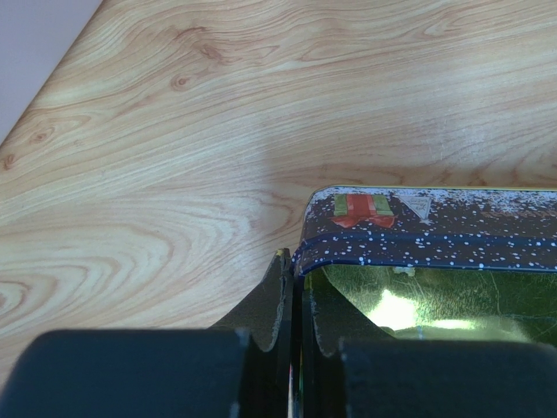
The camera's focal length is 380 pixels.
Determine the distance from the surface at <106, 157> to the surface at <199, 158>. (Unit: centimetres) Leave out the unit.
Answer:
4.6
Camera-to-surface at <496, 103> range? (Unit: centimetres) Leave out the unit.
Answer:
16.1
Camera distance of the surface at <106, 157>? (Unit: centimetres) Leave out the unit.
Answer:
18.7
In the actual world, the surface at <541, 50> is how far from the surface at <496, 103>? (Unit: centimetres) Leave out the unit.
Answer:
2.7
